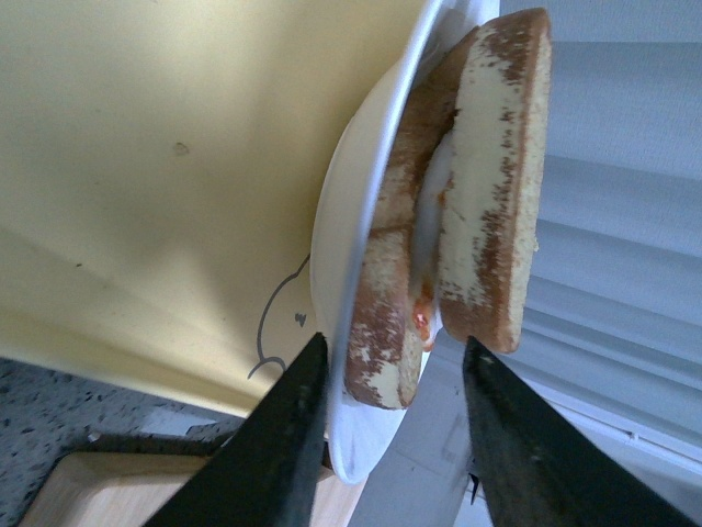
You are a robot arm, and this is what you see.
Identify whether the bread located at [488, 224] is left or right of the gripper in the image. right
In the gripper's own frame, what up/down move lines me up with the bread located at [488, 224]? up by 2.6 cm
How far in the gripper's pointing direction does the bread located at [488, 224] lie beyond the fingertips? approx. 1.2 cm
